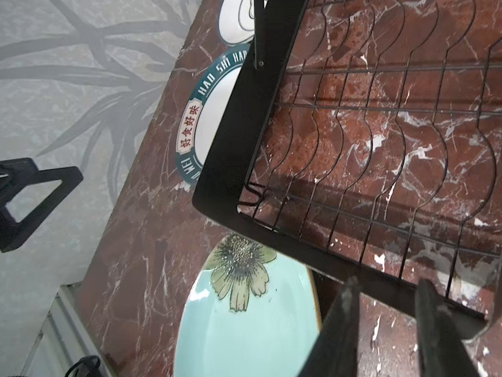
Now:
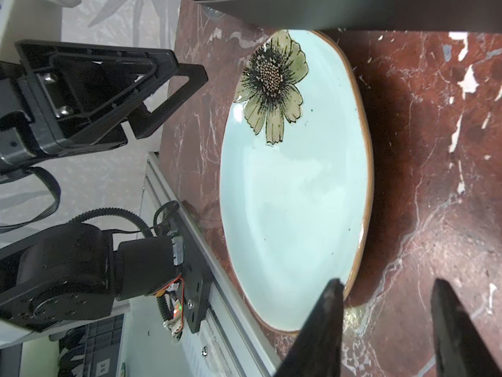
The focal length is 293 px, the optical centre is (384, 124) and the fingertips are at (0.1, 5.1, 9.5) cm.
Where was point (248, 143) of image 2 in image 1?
[211, 307]
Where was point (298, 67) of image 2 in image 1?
[267, 251]
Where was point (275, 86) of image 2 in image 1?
[244, 261]
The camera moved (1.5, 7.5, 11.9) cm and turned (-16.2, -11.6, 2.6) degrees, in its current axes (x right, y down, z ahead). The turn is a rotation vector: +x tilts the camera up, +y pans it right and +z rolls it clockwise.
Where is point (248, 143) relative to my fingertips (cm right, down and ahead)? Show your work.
Match in image 1: (211, 307)
Lens distortion: small, but non-square pixels can throw off triangulation
Estimated depth ≈ 26.9 cm
Right of the camera = (x - centre x) * depth / focal length = (248 - 384) * 26.9 / 293 = -12.5 cm
Down from the camera = (y - centre y) * depth / focal length = (143 - 124) * 26.9 / 293 = 1.7 cm
From the fingertips = (right, down, depth) - fingertips = (-12.5, 1.7, 26.9) - (0.1, 5.1, 9.5) = (-12.6, -3.4, 17.4) cm
Between the fingers? no
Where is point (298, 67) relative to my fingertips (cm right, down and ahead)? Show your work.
Match in image 1: (267, 251)
Lens distortion: small, but non-square pixels can throw off triangulation
Estimated depth ≈ 22.4 cm
Right of the camera ≈ -6.6 cm
Down from the camera ≈ -4.1 cm
From the fingertips = (right, down, depth) - fingertips = (-6.6, -4.1, 22.4) - (0.1, 5.1, 9.5) = (-6.7, -9.2, 12.9) cm
Between the fingers? no
